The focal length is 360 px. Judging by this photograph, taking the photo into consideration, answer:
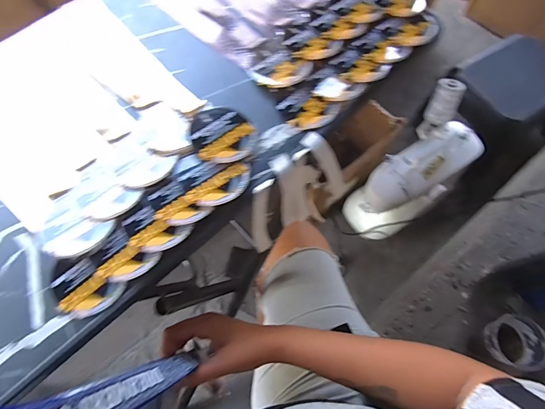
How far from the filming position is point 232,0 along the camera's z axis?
1.607ft

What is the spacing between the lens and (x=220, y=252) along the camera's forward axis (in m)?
1.084

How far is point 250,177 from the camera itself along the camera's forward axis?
38.1 cm

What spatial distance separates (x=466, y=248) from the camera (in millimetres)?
715

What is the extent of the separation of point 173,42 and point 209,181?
215 millimetres

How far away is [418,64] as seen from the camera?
1331 mm

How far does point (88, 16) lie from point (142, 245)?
1.151ft

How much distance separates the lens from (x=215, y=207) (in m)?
0.366

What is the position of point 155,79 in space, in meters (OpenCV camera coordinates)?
(-0.143, -0.153, 0.443)

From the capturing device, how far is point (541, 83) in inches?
43.14

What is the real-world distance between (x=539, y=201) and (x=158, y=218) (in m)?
0.768

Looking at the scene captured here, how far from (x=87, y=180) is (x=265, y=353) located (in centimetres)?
26.6

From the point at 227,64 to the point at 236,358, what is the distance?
1.119 ft

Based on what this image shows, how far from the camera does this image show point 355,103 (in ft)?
1.356

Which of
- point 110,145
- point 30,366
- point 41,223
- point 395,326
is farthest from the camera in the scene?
point 395,326

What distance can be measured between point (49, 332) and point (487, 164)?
128.5 cm

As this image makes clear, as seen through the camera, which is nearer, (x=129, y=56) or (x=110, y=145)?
(x=110, y=145)

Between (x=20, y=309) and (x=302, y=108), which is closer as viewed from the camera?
(x=20, y=309)

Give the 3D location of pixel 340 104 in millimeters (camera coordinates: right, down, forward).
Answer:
(77, -114, 411)

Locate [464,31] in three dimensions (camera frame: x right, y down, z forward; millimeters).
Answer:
(765, -690, 1446)

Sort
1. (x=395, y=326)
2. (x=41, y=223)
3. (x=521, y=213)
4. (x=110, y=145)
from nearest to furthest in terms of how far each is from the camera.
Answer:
(x=41, y=223) < (x=110, y=145) < (x=395, y=326) < (x=521, y=213)

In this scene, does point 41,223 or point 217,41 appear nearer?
point 41,223

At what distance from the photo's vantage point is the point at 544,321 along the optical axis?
0.635 metres
